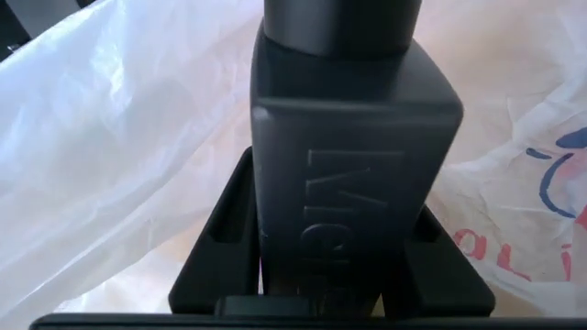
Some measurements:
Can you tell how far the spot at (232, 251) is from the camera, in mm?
approximately 74 millimeters

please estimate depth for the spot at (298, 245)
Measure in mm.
approximately 74 millimeters

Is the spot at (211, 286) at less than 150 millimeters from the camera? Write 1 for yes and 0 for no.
1

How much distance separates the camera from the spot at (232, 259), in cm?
approximately 7 centimeters

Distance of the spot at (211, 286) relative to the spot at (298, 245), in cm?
approximately 2 centimeters

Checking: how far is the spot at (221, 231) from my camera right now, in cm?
approximately 8 centimeters

